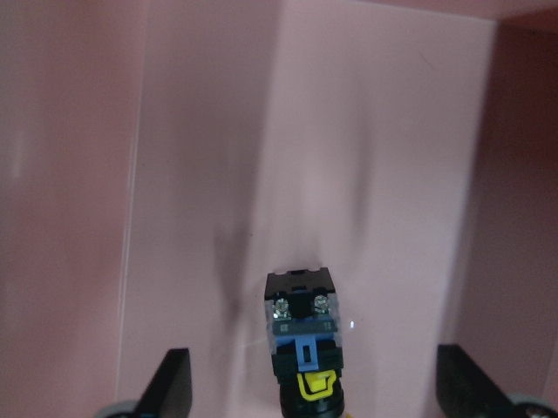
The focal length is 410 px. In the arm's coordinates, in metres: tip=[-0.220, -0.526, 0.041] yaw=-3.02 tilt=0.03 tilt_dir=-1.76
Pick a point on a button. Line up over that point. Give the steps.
Button: at (301, 335)
Where the gripper would land: (310, 354)
Error right in the picture: about -0.003 m
Error up in the picture: about 0.007 m
Picture right, in the arm's axes = (cos(yaw), sin(yaw)) = (cos(-3.02), sin(-3.02)) = (-0.993, -0.121)
Picture up, in the arm's axes = (-sin(yaw), cos(yaw)) = (0.121, -0.993)
Move = error right * picture right + error up * picture up = -0.003 * (-0.993, -0.121) + 0.007 * (0.121, -0.993) = (0.004, -0.007) m
New position = tip + move = (-0.220, -0.526) + (0.004, -0.007) = (-0.216, -0.533) m
Length of the move = sqrt(0.004^2 + (-0.007)^2) = 0.008 m
Already lined up (within 0.02 m)? 0.008 < 0.02, so yes
